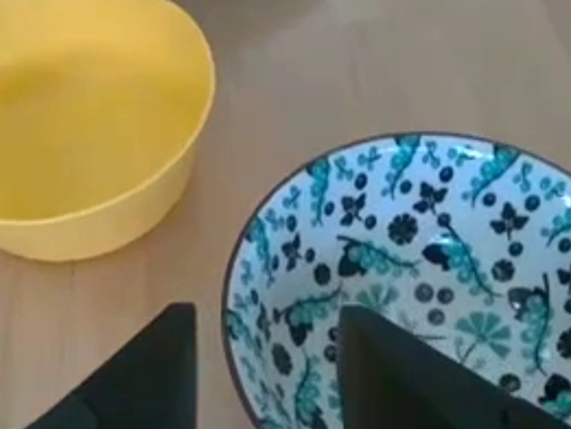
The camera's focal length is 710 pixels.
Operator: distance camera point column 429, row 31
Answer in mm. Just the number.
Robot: 369
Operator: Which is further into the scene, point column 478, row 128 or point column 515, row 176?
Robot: point column 478, row 128
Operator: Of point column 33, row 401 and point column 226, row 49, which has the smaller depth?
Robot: point column 33, row 401
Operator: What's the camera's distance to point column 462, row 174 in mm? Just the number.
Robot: 239
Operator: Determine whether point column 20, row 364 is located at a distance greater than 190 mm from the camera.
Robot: yes
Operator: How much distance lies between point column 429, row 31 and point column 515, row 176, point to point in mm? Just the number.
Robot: 157
